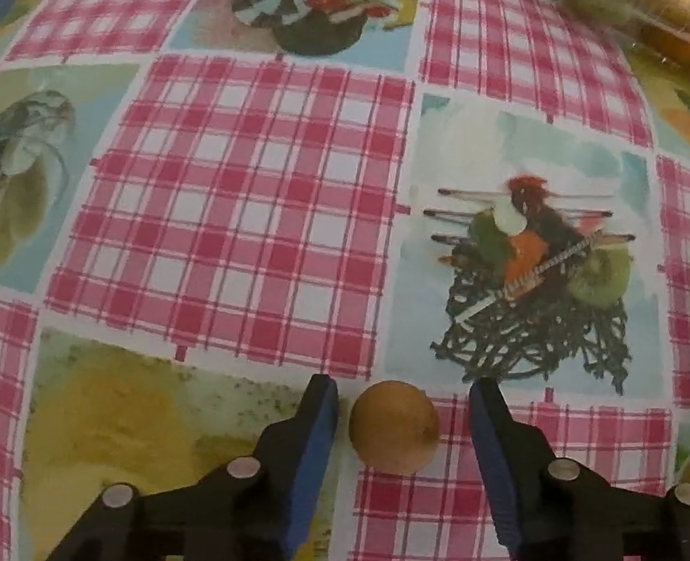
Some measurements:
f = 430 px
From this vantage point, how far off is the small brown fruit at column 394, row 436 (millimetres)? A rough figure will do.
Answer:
108
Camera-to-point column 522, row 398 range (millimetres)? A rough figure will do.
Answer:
131
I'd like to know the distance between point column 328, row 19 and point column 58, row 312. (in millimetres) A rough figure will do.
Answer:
173
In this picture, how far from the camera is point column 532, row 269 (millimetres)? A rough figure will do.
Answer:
147
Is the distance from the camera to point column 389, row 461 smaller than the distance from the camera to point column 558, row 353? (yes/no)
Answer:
yes
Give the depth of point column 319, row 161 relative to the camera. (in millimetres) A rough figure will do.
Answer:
156
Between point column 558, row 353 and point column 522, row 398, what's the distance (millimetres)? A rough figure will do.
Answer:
22
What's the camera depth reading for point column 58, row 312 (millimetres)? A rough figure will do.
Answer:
131
